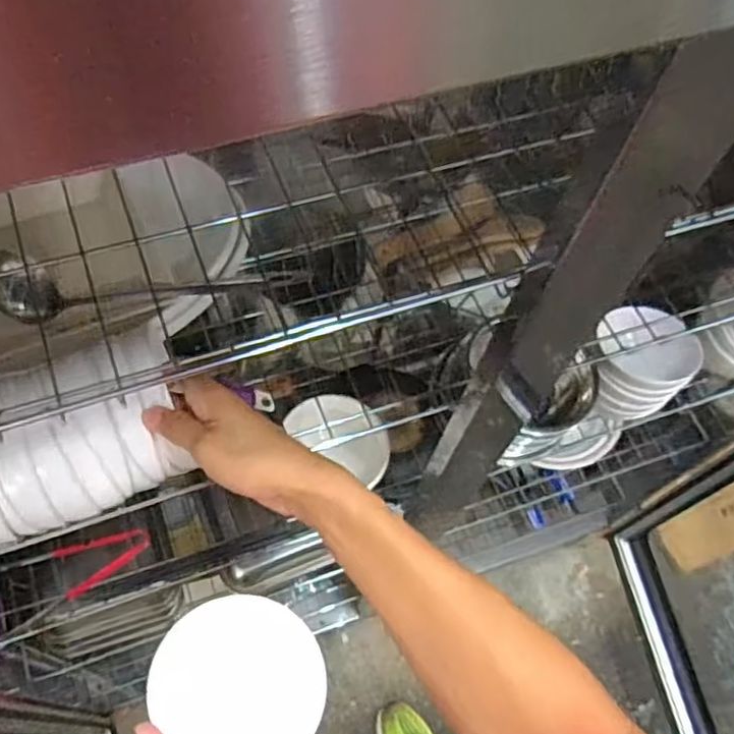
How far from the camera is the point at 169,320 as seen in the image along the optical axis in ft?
1.82

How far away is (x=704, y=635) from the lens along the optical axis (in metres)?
1.49

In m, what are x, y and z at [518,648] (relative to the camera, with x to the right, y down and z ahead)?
(0.088, 0.169, 0.393)

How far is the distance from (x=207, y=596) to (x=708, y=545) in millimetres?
1158

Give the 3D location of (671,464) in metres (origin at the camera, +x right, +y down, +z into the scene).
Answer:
(0.572, 0.193, 1.320)

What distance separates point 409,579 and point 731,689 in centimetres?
140.0

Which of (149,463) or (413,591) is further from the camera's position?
(149,463)

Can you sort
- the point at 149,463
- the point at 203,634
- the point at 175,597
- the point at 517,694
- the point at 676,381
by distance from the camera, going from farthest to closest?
the point at 175,597 → the point at 676,381 → the point at 149,463 → the point at 203,634 → the point at 517,694

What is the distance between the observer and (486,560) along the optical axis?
141.7 centimetres

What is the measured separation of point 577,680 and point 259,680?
205mm

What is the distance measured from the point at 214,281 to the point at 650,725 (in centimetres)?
133.5

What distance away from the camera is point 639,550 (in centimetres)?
135.0

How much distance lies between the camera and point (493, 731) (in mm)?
385

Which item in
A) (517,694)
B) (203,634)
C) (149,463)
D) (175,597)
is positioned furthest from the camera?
(175,597)

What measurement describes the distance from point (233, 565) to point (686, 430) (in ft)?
2.55

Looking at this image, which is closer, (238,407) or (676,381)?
(238,407)

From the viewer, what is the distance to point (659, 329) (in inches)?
29.84

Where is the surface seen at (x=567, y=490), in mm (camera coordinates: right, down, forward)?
(388, 249, 1342)

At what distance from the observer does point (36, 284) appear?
570 millimetres

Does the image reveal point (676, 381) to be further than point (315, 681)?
Yes

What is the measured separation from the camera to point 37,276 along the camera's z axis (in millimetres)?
568

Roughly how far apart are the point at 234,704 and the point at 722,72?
3.327 feet

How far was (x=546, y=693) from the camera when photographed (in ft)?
1.25
